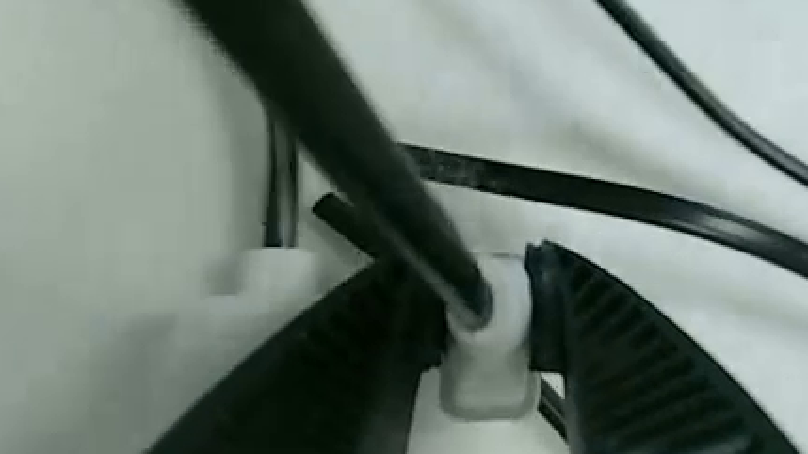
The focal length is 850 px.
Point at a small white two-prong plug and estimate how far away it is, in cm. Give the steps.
Location: (486, 343)
Opposite edges: (489, 253), (489, 421)
Span in pixels = 421 - 253 = 168 px
True span ≈ 2.5 cm
Distance = focal length · true span / span in pixels = 850 · 2.5 / 168 = 12.6 cm
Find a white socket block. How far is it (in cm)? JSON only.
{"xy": [247, 279], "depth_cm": 13.5}
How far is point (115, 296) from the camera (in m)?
0.136
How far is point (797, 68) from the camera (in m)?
0.159
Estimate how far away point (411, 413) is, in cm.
11.1
